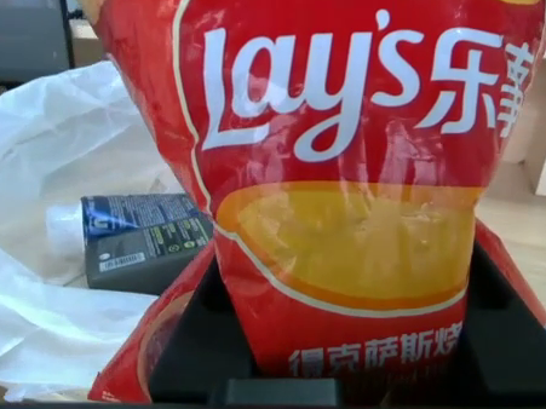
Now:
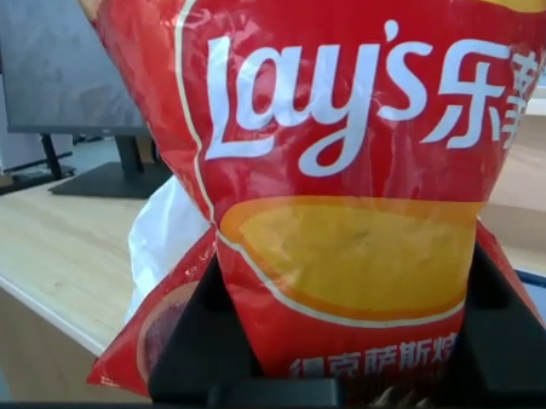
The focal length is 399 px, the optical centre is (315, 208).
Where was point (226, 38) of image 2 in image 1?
moved
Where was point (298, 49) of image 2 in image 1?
moved
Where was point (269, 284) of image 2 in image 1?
moved
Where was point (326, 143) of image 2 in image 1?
moved
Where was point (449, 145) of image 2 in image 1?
moved
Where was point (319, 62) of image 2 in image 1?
moved
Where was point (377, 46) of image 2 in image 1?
moved
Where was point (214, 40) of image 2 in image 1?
moved
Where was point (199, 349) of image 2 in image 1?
on the gripper
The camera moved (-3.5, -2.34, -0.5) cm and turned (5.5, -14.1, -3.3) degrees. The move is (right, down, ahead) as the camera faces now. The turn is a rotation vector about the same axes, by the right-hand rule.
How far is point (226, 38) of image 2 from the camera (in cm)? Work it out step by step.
Same point in image 1: it moved, so can't triangulate
Estimated depth ≈ 5.5 cm
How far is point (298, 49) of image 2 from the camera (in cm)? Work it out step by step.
Same point in image 1: it moved, so can't triangulate
Estimated depth ≈ 5.4 cm
